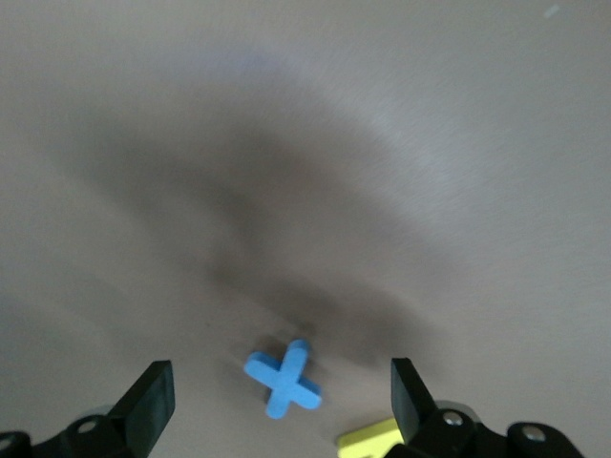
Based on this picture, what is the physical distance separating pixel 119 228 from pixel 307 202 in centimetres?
8.3

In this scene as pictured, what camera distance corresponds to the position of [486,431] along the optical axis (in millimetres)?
105

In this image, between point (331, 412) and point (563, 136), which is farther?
point (331, 412)

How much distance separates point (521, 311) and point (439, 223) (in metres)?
0.06

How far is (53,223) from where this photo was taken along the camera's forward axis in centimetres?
16.2

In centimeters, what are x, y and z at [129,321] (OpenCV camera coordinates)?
(-8.3, 4.2, 17.1)

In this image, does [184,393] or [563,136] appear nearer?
[563,136]

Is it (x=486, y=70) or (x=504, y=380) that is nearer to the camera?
(x=486, y=70)

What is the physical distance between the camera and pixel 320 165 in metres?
0.15

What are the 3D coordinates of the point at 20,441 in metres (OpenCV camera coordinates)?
(-0.076, 0.055, 0.097)

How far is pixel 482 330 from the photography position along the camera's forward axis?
0.17m

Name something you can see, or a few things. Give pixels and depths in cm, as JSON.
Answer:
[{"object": "blue cross", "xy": [284, 383], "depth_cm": 16.9}]

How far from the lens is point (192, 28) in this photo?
14.2cm

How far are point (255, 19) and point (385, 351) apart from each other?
0.495ft

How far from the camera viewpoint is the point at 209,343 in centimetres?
17.2

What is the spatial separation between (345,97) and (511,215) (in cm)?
8.5

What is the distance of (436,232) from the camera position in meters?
0.16

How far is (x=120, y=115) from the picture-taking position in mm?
151
